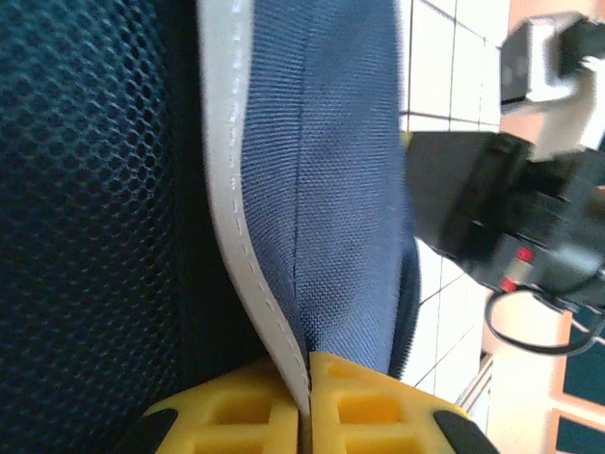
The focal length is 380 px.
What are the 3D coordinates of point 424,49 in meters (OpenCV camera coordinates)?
(0.115, -0.167, 0.360)

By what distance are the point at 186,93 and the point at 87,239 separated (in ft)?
0.110

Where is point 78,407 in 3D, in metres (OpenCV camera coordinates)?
(-0.042, 0.034, 0.071)

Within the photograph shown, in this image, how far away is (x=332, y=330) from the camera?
104 mm

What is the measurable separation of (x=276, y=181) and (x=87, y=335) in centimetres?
5.2

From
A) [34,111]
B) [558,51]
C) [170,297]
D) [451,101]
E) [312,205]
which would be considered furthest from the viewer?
[451,101]

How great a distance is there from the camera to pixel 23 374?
64mm

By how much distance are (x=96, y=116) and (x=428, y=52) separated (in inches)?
14.51

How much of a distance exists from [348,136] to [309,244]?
35 mm

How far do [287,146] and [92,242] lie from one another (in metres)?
0.050

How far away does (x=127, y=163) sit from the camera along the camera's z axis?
0.071 metres

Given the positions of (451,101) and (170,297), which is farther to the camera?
(451,101)

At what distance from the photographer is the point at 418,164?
18.4 centimetres

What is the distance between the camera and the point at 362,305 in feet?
0.373

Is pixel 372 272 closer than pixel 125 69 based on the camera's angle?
No

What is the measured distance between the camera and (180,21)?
0.073 meters

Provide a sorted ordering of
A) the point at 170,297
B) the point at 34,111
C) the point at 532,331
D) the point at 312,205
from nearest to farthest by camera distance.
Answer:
the point at 34,111 → the point at 170,297 → the point at 312,205 → the point at 532,331

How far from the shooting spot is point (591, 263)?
0.172 m

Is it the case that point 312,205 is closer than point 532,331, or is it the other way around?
point 312,205

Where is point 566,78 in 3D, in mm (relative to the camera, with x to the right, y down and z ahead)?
(122, -69, 176)

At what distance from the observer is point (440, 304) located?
46.9 cm

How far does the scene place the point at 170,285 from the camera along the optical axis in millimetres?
81

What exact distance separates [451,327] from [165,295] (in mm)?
502
